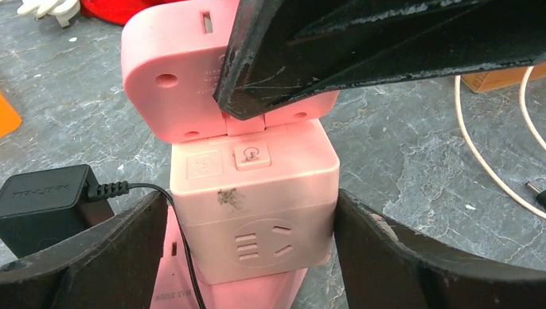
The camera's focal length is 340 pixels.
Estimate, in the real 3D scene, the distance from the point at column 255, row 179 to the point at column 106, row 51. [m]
Roughly 0.275 metres
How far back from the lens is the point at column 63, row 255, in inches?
Roughly 3.1 inches
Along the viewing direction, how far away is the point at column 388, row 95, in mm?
Roughly 276 millimetres
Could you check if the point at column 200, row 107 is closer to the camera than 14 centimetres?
Yes
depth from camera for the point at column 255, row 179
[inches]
Roughly 4.3 inches
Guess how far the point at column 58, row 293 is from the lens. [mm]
Roughly 64 millimetres
